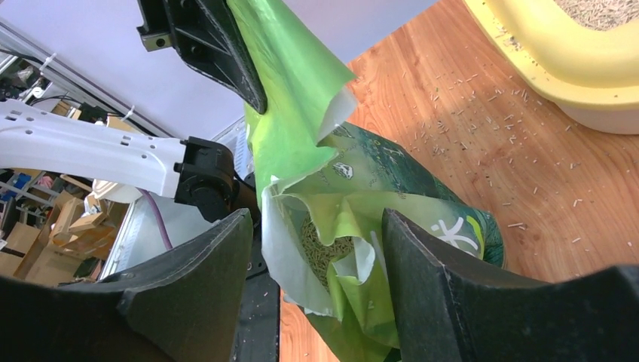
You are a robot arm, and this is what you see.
the spot at (441, 86) camera distance ... 412 mm
the spot at (595, 161) minus the spot at (386, 274) depth ... 129 mm
farther target (the spot at (246, 237), the spot at (501, 171)) ... the spot at (501, 171)
the spot at (527, 21) z distance from camera ... 245 mm
lens-to-spot at (383, 207) distance ... 145 mm
